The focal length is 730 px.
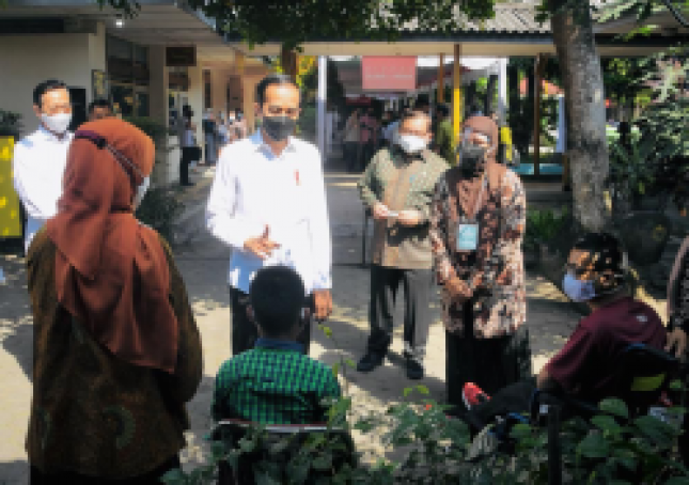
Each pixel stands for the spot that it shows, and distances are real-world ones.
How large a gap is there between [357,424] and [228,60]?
23796mm

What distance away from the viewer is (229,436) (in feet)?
6.89

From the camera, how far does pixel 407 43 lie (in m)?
14.4

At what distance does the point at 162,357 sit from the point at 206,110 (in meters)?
24.5

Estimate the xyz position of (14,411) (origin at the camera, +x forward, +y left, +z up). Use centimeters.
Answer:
(475, 214, -110)

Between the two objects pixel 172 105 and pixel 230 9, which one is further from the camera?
pixel 172 105

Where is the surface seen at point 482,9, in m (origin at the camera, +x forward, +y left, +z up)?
(7.82, -1.47, 2.48)

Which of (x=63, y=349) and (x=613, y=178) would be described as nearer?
(x=63, y=349)

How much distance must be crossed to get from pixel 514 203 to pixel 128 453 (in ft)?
8.32

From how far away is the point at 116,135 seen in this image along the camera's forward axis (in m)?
2.27

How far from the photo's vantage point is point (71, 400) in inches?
88.8

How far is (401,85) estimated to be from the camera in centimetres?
1811

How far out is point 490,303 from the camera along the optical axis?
407 centimetres

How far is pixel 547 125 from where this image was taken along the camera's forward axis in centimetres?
2873

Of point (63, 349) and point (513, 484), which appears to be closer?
point (513, 484)

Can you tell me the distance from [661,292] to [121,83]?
467 inches

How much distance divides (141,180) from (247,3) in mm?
5389

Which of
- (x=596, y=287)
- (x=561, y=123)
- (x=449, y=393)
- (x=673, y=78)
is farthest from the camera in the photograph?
(x=561, y=123)

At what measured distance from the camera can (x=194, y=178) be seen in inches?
822

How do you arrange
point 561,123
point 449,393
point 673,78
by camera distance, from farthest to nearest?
point 561,123, point 673,78, point 449,393

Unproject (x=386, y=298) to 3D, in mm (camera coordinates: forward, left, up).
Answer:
(5535, -314, -422)

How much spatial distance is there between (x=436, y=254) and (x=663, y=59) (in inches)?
166

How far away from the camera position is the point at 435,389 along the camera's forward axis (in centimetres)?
525
